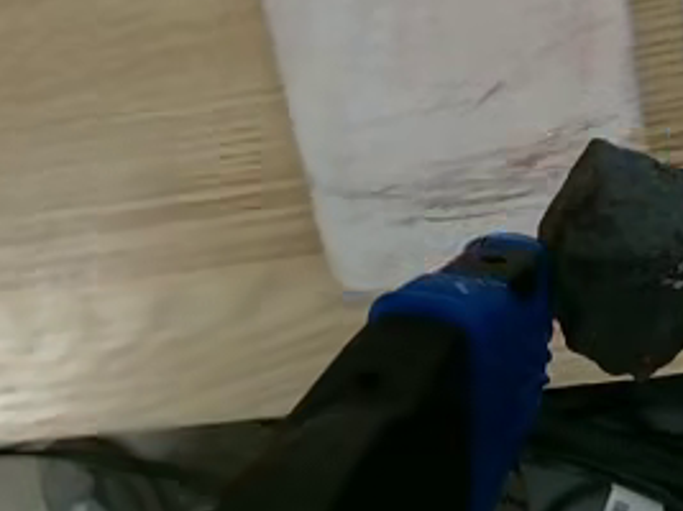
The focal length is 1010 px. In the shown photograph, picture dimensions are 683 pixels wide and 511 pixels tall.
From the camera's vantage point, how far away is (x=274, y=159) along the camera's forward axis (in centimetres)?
20.1

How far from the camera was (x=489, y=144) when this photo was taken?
177 mm

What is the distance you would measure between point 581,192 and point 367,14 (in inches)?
2.74

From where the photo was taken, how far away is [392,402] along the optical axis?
0.094 metres

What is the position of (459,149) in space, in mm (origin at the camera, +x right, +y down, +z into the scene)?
(21, -19, 179)

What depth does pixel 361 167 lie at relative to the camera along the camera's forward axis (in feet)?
0.604

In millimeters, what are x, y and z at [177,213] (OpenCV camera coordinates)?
(-32, -8, 210)

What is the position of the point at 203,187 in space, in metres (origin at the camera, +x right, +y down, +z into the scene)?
(-0.026, -0.013, 0.206)

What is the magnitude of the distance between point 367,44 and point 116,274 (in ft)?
0.252

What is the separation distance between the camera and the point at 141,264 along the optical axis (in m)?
0.216

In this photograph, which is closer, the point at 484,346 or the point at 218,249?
the point at 484,346

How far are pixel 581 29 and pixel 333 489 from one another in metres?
0.109

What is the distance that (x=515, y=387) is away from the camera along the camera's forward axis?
0.118 meters

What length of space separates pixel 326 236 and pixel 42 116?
62 mm

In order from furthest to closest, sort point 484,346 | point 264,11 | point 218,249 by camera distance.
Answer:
point 218,249
point 264,11
point 484,346

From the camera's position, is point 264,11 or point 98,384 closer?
point 264,11

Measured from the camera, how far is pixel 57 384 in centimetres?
23.1

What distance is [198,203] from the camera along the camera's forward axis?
208 millimetres

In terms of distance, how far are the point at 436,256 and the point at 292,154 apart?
0.116 feet

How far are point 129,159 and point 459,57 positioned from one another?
7.2 centimetres

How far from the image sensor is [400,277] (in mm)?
191

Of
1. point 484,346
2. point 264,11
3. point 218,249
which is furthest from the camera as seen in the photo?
point 218,249

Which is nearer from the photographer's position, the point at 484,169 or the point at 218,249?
the point at 484,169
